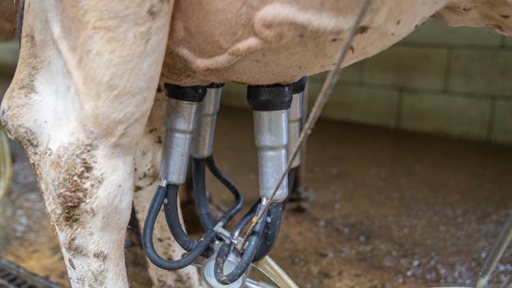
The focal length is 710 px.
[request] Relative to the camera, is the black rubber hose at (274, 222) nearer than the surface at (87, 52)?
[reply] nope
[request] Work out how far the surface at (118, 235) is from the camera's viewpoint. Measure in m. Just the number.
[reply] 0.98
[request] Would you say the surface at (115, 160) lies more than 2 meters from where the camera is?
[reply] nope
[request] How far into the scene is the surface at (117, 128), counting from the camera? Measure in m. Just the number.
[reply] 0.92
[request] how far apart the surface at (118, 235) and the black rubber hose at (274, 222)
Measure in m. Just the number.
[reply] 0.23
